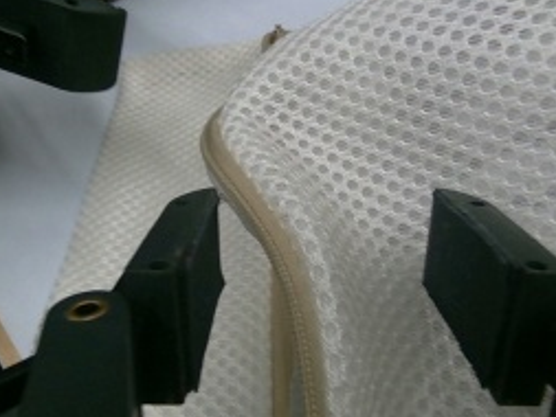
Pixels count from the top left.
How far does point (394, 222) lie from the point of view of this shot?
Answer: Approximately 4.9 inches
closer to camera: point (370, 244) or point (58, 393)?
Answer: Point (58, 393)
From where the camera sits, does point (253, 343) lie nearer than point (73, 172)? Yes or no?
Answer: Yes
